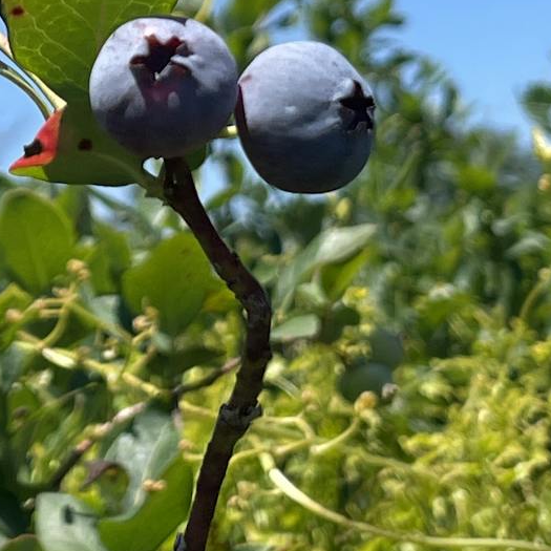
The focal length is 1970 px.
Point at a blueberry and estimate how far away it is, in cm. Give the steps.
Position in the image: (305, 117)
Edges: (281, 46), (329, 191)
Size in the image = √((329 − 281)² + (191 − 46)²) = 153 px
Real size ≈ 1.3 cm
Distance from the camera = focal length × real size ÷ size in the image = 1970 × 1.3 ÷ 153 = 16.7 cm
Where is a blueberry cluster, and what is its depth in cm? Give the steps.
Position in the image: (208, 91)
Edges: (92, 70), (371, 133)
Size in the image = √((371 − 92)² + (133 − 70)²) = 286 px
Real size ≈ 2.4 cm
Distance from the camera = focal length × real size ÷ size in the image = 1970 × 2.4 ÷ 286 = 16.5 cm
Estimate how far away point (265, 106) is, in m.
0.166
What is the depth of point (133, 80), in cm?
15.6
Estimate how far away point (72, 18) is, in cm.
16.4
